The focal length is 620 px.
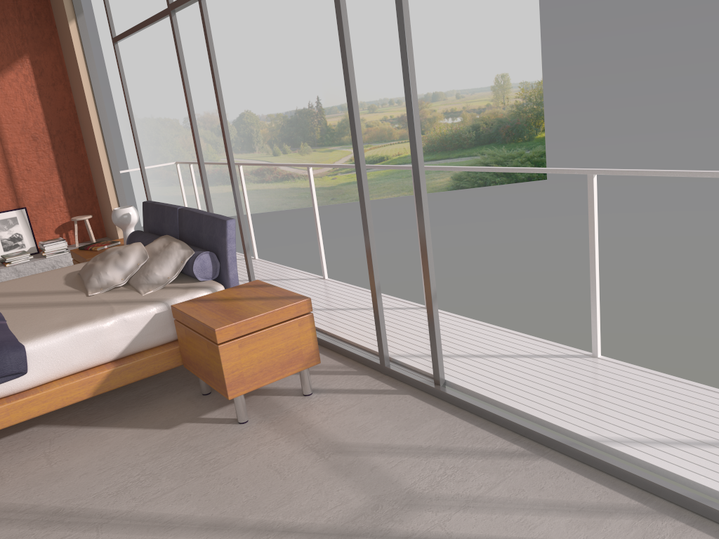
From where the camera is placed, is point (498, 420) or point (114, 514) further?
point (498, 420)

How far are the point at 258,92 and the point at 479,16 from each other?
27.8 ft

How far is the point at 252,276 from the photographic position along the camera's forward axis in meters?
4.93

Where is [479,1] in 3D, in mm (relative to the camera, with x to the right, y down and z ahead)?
(4261, -9478, 22031)

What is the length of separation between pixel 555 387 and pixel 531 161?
2160 cm

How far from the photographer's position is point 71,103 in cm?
741

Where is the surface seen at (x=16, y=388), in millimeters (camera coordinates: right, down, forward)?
(-1779, 617, 3229)

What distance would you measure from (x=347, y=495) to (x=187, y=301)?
1578mm

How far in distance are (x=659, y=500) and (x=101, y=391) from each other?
277cm

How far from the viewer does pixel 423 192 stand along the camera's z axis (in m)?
3.02

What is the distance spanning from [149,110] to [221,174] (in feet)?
11.7

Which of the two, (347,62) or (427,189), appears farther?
(427,189)

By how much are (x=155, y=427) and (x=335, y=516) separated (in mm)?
1361

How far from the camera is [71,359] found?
11.0 ft

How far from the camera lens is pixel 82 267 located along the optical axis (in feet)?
14.6

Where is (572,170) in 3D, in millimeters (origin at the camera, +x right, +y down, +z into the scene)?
(1079, -499, 3152)

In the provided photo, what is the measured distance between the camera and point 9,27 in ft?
22.7

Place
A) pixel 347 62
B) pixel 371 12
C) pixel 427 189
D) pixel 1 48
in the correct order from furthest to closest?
pixel 427 189
pixel 371 12
pixel 1 48
pixel 347 62

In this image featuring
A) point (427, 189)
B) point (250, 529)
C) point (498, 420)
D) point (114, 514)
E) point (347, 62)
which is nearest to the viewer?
point (250, 529)

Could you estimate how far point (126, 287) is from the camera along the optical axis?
13.3 feet

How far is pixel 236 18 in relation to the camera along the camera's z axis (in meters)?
22.6

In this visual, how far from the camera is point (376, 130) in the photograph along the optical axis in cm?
2344

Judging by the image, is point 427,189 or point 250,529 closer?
point 250,529
